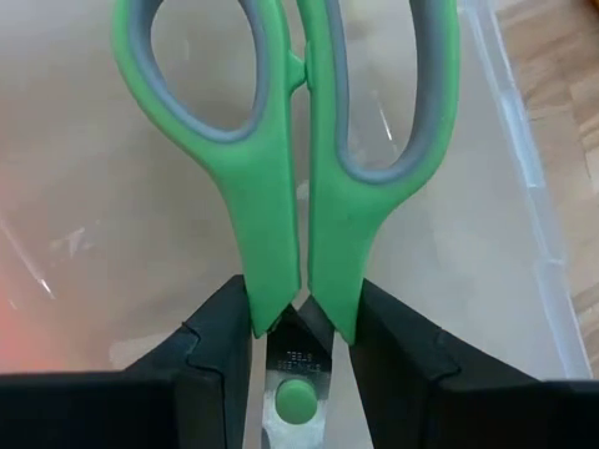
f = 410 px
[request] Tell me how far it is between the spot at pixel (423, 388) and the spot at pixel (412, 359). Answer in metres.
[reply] 0.005 m
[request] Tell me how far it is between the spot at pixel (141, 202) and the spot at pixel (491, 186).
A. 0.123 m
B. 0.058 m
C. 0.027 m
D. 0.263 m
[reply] A
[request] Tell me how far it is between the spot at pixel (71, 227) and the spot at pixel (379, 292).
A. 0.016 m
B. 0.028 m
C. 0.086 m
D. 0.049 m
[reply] C
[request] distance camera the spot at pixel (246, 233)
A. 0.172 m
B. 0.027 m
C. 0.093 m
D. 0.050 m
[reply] C
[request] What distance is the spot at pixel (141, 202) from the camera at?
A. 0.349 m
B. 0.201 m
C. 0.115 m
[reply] C
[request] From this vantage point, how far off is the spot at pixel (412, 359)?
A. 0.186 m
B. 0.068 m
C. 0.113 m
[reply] B
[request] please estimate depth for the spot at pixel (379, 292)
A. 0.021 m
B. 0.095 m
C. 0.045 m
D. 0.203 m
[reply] B
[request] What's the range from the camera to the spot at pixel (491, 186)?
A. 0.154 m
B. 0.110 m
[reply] A
